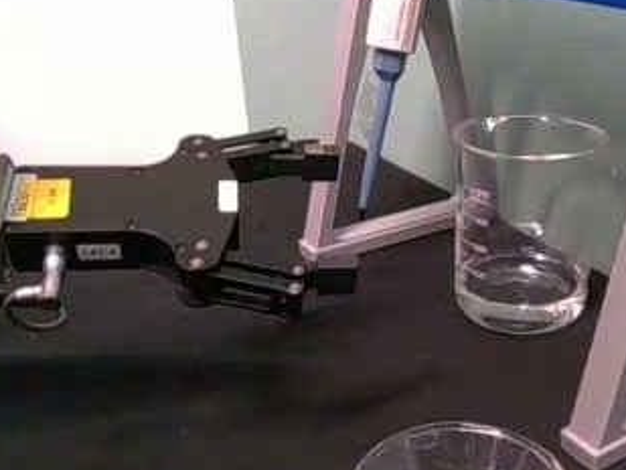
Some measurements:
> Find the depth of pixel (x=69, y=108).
Estimated at 1.07 m.
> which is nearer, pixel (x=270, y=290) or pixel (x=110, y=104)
That would be pixel (x=270, y=290).
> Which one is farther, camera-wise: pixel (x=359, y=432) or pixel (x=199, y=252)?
Pixel (x=359, y=432) is the farther one.
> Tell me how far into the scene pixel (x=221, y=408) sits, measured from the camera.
Close to 0.44 m.
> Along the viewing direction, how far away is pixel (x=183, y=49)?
The depth is 1.09 m.
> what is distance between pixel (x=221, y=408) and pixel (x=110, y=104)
Somewhere around 0.73 m.
